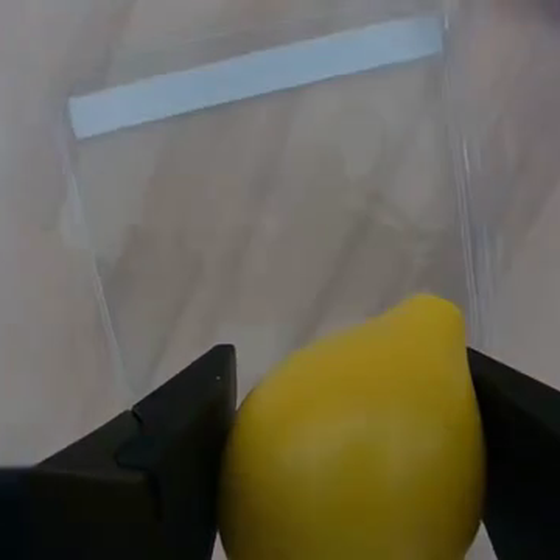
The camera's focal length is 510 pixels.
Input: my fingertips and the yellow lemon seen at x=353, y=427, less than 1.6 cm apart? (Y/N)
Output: N
